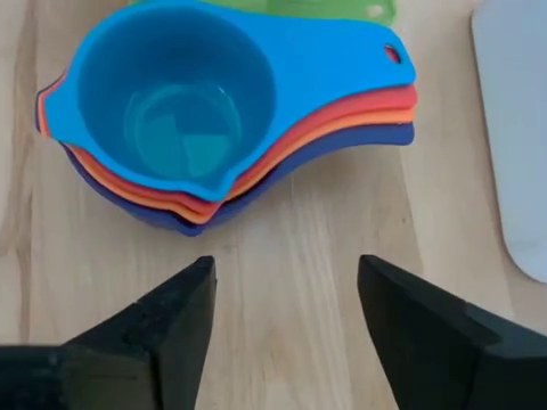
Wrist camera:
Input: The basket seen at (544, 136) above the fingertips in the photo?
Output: Yes
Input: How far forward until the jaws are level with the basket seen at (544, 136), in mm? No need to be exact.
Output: 74
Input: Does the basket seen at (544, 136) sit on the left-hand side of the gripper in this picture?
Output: No
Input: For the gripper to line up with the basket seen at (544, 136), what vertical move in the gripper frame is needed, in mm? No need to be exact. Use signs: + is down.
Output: -28
